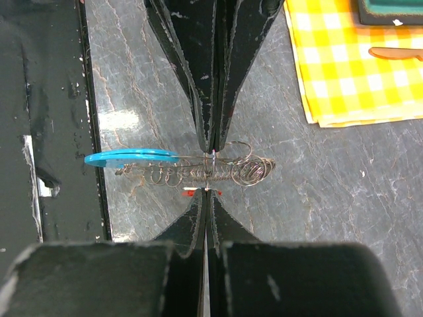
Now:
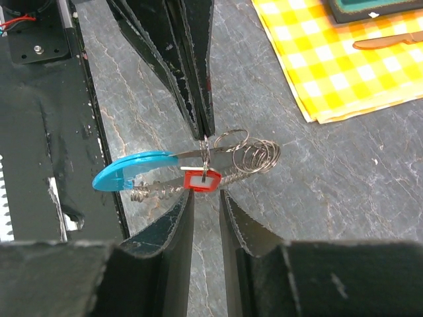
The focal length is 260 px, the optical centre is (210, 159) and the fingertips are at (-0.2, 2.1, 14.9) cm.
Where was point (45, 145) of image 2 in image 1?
[24, 97]
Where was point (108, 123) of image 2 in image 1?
[100, 84]
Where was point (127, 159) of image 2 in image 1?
[129, 152]
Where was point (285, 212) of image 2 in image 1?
[269, 210]
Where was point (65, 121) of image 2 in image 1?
[50, 73]
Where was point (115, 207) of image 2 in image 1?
[96, 179]
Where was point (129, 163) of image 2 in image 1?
[130, 156]
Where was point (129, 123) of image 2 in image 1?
[124, 90]
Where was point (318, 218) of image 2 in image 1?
[298, 220]
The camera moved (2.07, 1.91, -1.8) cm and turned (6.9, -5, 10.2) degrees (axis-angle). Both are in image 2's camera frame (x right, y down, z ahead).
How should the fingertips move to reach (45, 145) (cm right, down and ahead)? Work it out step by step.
Same point in image 1: (24, 97)
Lens distortion: small
Corrected for the turn = (24, 97) rotated by (-6.9, 5, -10.2) degrees = (54, 161)
Parallax in y = 161 - 145 = 16 px
Pixels from centre = 161 - 159 = 2 px
Depth = (focal length · move down - pixels from centre · move ahead) / parallax = (260 · 1.91 - 2 · (-1.8)) / 16 = (496.6 - (-3.6)) / 16 = 500.2 / 16 = 31.3 cm
Right of the camera ≈ -20.1 cm
Down from the camera ≈ -1.7 cm
From the fingertips = (right, down, depth) - fingertips = (-20.1, -1.7, 31.3) - (-0.2, 2.1, 14.9) = (-19.9, -3.8, 16.4) cm
Between the fingers? no
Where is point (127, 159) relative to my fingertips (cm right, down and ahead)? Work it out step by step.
Same point in image 1: (129, 152)
Lens distortion: small
Corrected for the turn = (129, 152) rotated by (-6.9, 5, -10.2) degrees = (156, 195)
Parallax in y = 195 - 159 = 36 px
Pixels from centre = 195 - 159 = 36 px
Depth = (focal length · move down - pixels from centre · move ahead) / parallax = (260 · 1.91 - 36 · (-1.8)) / 36 = (496.6 - (-64.8)) / 36 = 561.4 / 36 = 15.6 cm
Right of the camera = (x - centre x) · depth / focal length = (127 - 210) · 15.6 / 260 = -5.0 cm
Down from the camera = (y - centre y) · depth / focal length = (159 - 159) · 15.6 / 260 = 0.0 cm
From the fingertips = (right, down, depth) - fingertips = (-5.0, 0.0, 15.6) - (-0.2, 2.1, 14.9) = (-4.8, -2.1, 0.7) cm
Between the fingers? no
